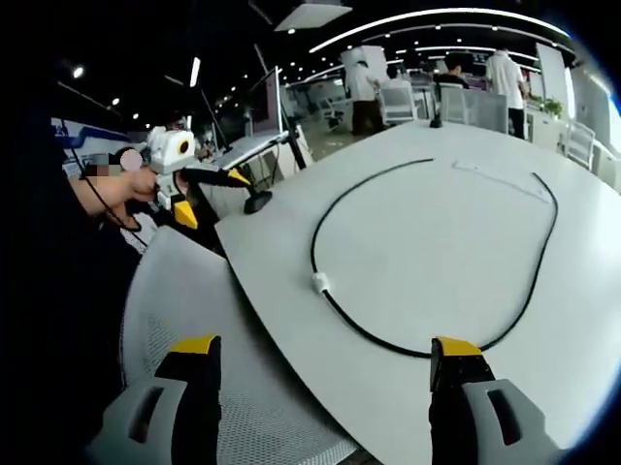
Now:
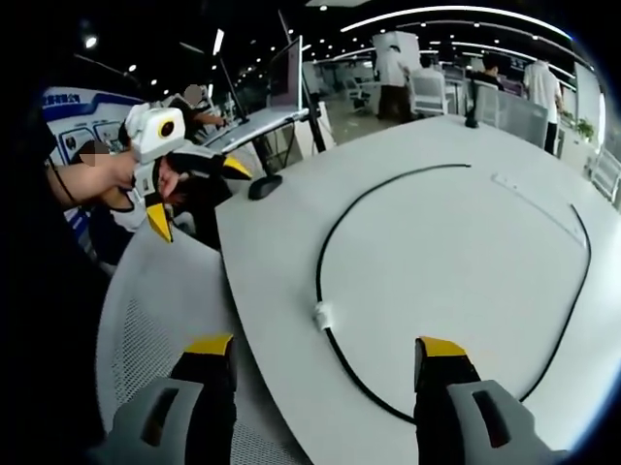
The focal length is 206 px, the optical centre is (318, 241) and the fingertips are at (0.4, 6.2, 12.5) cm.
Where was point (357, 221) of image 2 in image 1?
[340, 213]
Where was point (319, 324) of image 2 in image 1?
[317, 289]
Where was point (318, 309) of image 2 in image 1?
[315, 277]
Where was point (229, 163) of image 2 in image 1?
[232, 175]
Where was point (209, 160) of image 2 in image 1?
[215, 173]
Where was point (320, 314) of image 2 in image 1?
[317, 280]
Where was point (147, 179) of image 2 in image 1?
[171, 185]
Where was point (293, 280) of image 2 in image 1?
[291, 264]
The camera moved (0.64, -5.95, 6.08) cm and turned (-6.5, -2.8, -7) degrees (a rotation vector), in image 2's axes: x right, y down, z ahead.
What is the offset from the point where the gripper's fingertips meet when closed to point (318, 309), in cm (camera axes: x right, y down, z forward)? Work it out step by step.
Same point in image 1: (315, 277)
Lens distortion: small
Without the rotation = (315, 277) rotated by (6.5, 2.8, 7) degrees = (322, 253)
Disparity in y = 253 - 309 = -56 px
Pixels from centre = 253 - 241 = 12 px
Depth = (focal length * move down - pixels from centre * move ahead) / disparity = (206 * (-5.95) - 12 * 6.08) / (-56) = (-1225.7 - 72.96) / (-56) = -1298.66 / (-56) = 23.2 cm
Right of the camera: about 0.0 cm
Down from the camera: about 8.0 cm
From the fingertips = (right, down, depth) - fingertips = (0.0, 8.0, 23.2) - (0.4, 6.2, 12.5) = (-0.4, 1.8, 10.7) cm
Would closing now pinch that exact spot? no
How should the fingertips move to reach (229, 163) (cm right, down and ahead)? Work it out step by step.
Same point in image 1: (232, 175)
Lens distortion: significant, but it mostly cancels in the depth
Without the rotation = (232, 175) rotated by (6.5, 2.8, 7) degrees = (250, 140)
Disparity in y = 140 - 163 = -23 px
Pixels from centre = 140 - 241 = -101 px
Depth = (focal length * move down - pixels from centre * move ahead) / disparity = (206 * (-5.95) - (-101) * 6.08) / (-23) = (-1225.7 - (-614.08)) / (-23) = -611.62 / (-23) = 26.6 cm
Right of the camera: about -13.1 cm
Down from the camera: about -11.4 cm
From the fingertips = (right, down, depth) - fingertips = (-13.1, -11.4, 26.6) - (0.4, 6.2, 12.5) = (-13.5, -17.6, 14.1) cm
Would closing now pinch that exact spot? no
